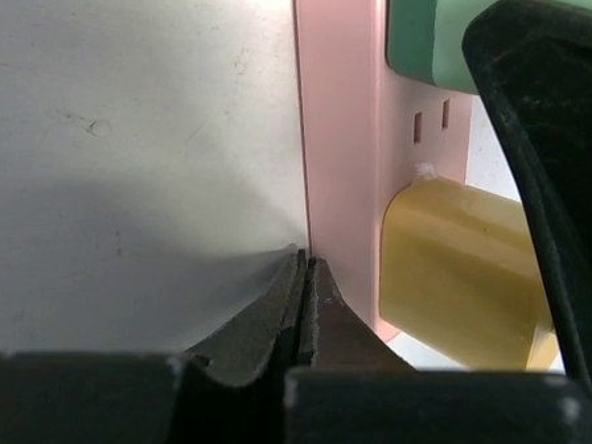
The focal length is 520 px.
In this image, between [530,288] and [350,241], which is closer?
[530,288]

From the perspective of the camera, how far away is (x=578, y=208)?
7.6 cm

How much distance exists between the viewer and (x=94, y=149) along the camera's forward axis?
100 millimetres

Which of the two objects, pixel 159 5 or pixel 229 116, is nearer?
pixel 159 5

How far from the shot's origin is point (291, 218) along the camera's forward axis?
145mm

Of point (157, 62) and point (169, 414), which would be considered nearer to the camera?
point (169, 414)

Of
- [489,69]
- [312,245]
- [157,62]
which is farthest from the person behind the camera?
[312,245]

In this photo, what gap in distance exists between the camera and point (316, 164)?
136mm

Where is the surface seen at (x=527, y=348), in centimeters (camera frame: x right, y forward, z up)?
(5.0, 10.9, -2.7)

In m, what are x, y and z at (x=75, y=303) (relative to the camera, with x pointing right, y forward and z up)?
(-0.044, 0.108, -0.016)

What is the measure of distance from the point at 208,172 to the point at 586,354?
0.084 m

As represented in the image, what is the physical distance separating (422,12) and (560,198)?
0.153 ft

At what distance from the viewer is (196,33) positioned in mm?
106

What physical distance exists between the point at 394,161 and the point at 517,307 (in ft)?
0.144

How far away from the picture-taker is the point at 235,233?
13.2 centimetres

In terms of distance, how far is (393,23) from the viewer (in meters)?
0.105

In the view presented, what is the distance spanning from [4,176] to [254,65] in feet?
0.185

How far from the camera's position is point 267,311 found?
0.101 metres

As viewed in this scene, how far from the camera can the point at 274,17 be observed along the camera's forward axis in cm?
11.8

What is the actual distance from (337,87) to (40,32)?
0.062m

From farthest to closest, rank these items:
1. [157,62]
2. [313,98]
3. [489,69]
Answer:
[313,98]
[157,62]
[489,69]

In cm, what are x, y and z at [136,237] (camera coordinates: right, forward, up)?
(-3.4, 11.3, -0.3)

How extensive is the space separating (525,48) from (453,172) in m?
0.076
